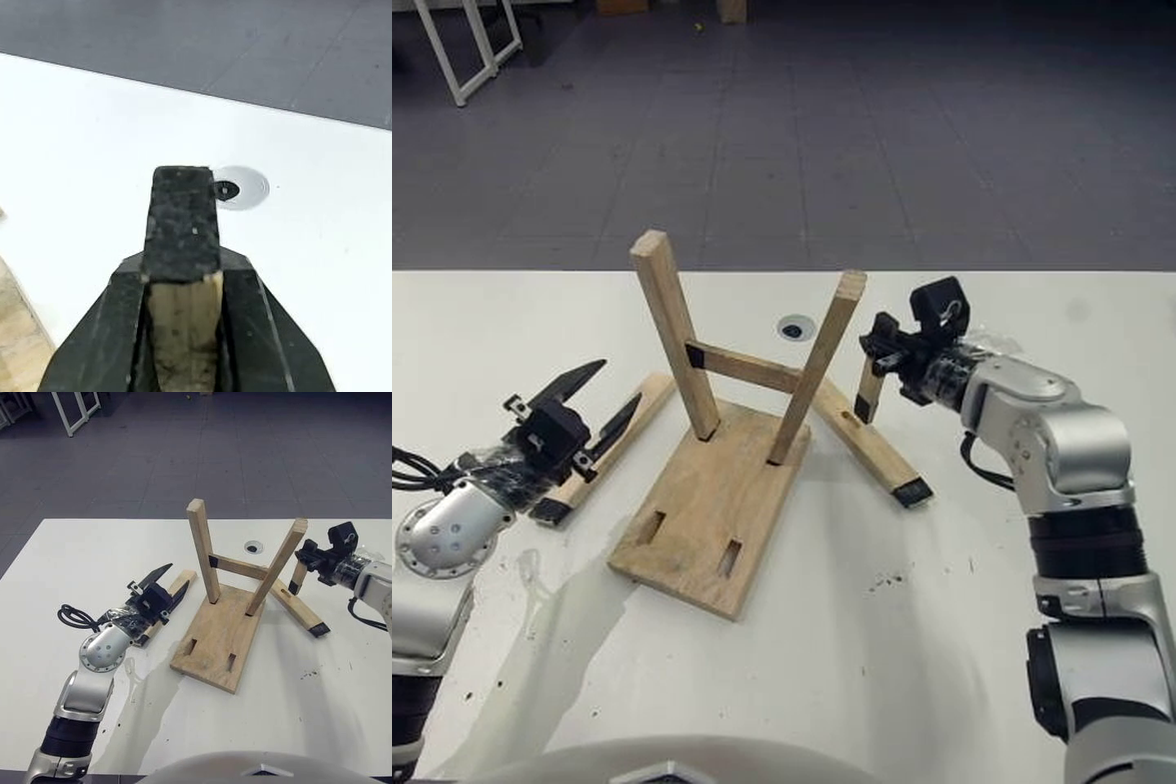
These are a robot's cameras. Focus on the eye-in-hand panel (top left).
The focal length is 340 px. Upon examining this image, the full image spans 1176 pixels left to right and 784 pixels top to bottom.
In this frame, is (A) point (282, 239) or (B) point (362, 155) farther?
(B) point (362, 155)

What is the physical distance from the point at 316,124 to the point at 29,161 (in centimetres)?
29.7

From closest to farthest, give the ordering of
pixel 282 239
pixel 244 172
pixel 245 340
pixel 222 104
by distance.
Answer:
1. pixel 245 340
2. pixel 282 239
3. pixel 244 172
4. pixel 222 104

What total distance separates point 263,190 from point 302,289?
98mm

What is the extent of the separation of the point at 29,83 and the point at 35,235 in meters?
0.29

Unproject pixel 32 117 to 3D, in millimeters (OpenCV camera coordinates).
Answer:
(-193, -92, 411)

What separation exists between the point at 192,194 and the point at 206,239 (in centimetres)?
1.5

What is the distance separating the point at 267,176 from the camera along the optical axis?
30.9 centimetres

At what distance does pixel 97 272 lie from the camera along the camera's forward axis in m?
0.24

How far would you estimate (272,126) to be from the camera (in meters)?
0.36

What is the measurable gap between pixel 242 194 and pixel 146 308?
23.7cm

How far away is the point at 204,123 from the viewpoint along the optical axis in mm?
378

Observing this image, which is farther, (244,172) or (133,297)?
(244,172)

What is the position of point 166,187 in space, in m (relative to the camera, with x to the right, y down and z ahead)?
(-0.007, -0.002, 0.078)

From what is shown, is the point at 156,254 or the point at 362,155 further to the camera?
the point at 362,155

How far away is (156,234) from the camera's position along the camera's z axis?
67 mm

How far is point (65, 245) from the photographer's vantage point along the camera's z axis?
26.3cm

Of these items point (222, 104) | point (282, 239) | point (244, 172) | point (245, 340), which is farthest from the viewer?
point (222, 104)

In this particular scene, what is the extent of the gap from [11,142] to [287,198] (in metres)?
0.30

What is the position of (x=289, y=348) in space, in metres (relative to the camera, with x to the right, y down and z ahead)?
(0.017, 0.027, 0.058)

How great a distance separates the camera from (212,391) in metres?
0.07

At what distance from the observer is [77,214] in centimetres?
28.8

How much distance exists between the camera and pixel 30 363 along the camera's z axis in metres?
0.17
